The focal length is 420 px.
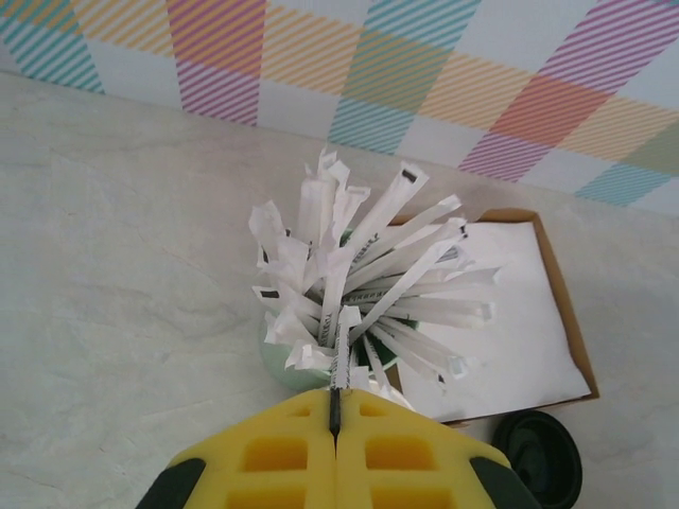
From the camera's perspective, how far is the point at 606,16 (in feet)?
1.129

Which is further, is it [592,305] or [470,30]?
[592,305]

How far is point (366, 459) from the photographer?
0.066 meters

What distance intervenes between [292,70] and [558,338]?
0.394 meters

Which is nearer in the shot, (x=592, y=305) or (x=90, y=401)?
(x=90, y=401)

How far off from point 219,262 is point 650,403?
520 millimetres

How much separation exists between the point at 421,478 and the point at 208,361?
14.52 inches

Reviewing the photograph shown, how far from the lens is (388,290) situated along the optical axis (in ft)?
0.916

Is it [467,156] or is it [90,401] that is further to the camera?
[467,156]

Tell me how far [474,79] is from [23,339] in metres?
0.491

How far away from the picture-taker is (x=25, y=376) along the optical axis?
0.359 m

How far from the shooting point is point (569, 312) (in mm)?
440

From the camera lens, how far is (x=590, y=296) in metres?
0.520

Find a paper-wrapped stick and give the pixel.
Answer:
(340, 366)

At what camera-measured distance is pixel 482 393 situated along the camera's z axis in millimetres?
400

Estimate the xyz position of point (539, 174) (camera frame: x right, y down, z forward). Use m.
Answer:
(0.270, -0.107, 0.543)

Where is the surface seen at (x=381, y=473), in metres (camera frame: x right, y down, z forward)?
(0.007, 0.032, 0.060)

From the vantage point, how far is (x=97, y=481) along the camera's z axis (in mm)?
342
